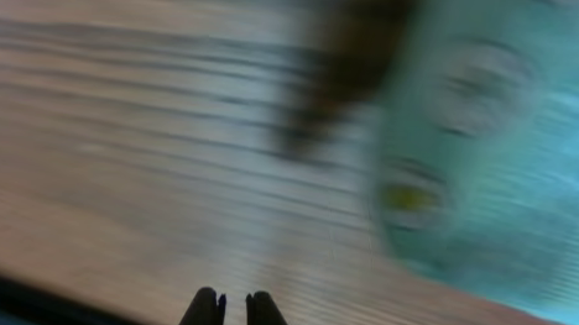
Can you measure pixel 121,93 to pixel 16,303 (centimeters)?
17.2
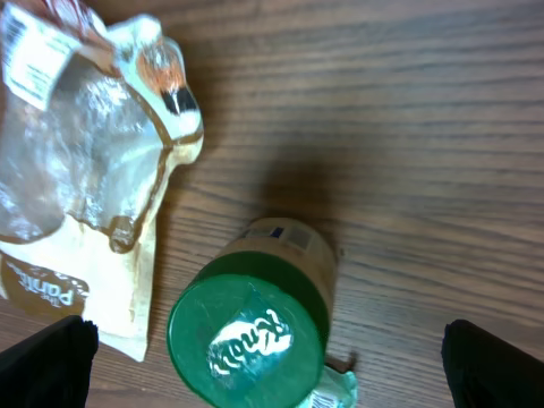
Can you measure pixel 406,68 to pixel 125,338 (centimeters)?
24.1
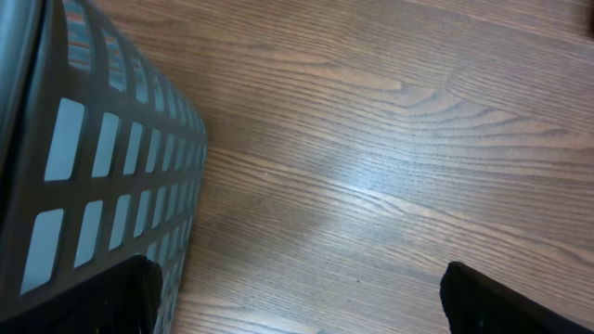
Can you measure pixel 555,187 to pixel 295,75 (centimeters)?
30.9
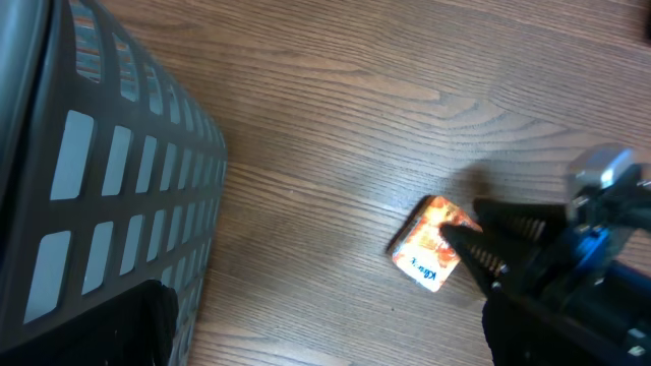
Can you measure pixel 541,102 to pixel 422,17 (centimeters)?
14.6
